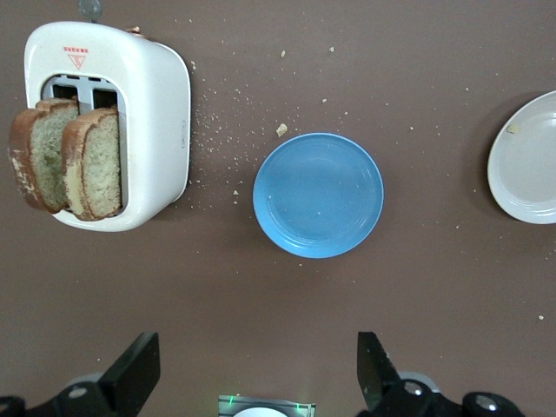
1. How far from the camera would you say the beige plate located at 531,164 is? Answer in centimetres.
Close to 49.9 centimetres.
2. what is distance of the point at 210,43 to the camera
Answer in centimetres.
Depth: 46.7 centimetres.
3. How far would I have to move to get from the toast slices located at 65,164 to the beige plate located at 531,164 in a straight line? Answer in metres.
About 0.601 metres, straight-line.
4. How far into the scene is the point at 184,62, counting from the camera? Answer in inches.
Estimated at 18.7 inches.
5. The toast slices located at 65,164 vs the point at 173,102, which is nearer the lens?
Going with the toast slices located at 65,164.
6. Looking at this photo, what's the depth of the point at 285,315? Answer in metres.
About 0.603 metres.
